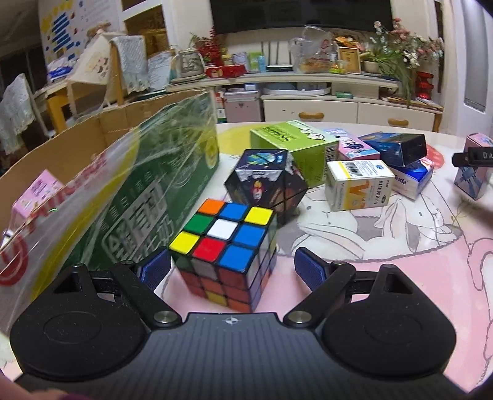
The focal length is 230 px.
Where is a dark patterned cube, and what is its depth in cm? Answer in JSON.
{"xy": [266, 178], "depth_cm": 16.0}
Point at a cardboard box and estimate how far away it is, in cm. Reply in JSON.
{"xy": [355, 185], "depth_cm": 17.6}
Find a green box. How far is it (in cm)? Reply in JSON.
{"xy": [312, 147], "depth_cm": 20.3}
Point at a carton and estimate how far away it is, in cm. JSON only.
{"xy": [411, 178], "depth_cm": 17.4}
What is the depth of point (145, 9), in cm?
117.0
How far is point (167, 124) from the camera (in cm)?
16.7
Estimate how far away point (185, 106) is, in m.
0.190
